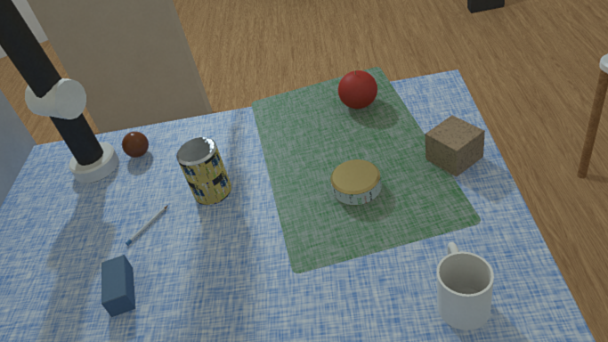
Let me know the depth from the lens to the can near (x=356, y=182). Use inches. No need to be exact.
35

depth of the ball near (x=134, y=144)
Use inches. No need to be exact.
42

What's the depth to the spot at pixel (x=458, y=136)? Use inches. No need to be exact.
35

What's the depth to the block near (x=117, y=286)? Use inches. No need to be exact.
32

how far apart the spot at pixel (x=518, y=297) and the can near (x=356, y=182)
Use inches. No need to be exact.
12

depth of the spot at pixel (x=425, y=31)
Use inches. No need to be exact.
107

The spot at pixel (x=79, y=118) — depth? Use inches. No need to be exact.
39

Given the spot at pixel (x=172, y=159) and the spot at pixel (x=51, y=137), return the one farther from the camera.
spot at pixel (x=51, y=137)

